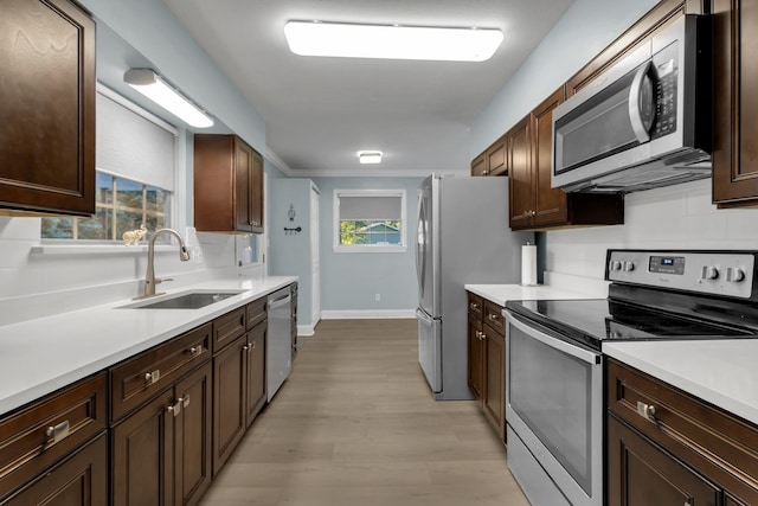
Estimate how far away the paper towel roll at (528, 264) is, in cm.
276.2
